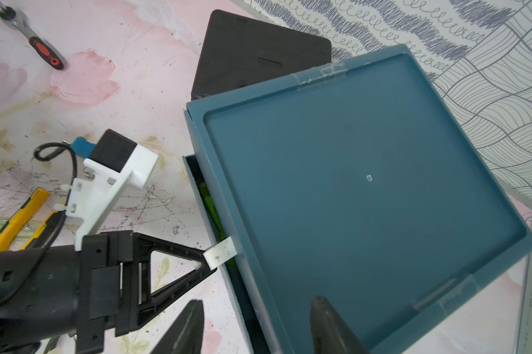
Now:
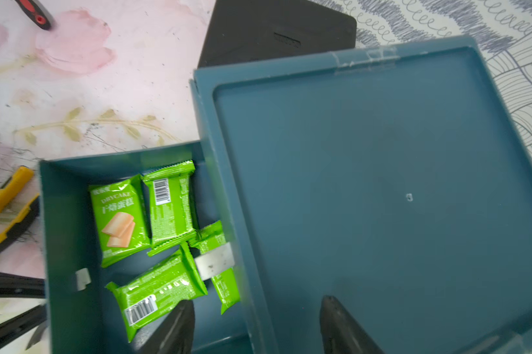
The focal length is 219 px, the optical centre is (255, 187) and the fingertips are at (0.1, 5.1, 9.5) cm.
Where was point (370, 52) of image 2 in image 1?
[323, 69]
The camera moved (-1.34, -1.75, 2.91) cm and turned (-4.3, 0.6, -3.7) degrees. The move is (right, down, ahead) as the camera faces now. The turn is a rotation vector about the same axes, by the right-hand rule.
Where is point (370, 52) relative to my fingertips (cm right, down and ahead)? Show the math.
In image 1: (323, 69)
Lens distortion: small
Without the rotation = (323, 69) rotated by (4.3, -0.6, 3.7) degrees = (332, 52)
Parallax in x = 332 − 370 = -38 px
Pixels from centre = 332 − 255 = 77 px
Depth = (focal length × move right − pixels from centre × move ahead) / parallax = (219 × (-1.34) − 77 × 2.91) / (-38) = (-293.46 − 224.07) / (-38) = -517.53 / (-38) = 13.6 cm
Right of the camera ≈ 7.2 cm
Down from the camera ≈ -7.9 cm
Offset = (right, down, depth) − fingertips = (7.2, -7.9, 13.6) − (0.1, 5.1, 9.5) = (7.1, -13.0, 4.1) cm
Between the fingers? no
